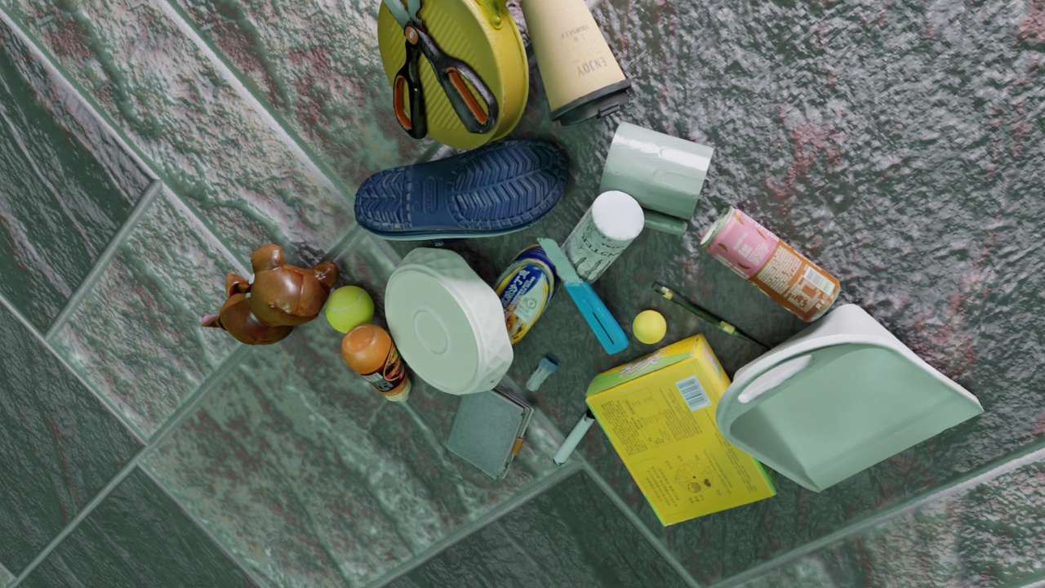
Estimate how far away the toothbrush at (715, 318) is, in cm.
89.2
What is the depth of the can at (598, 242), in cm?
83.7
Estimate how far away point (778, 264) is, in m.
0.791
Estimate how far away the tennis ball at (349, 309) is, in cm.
102.4
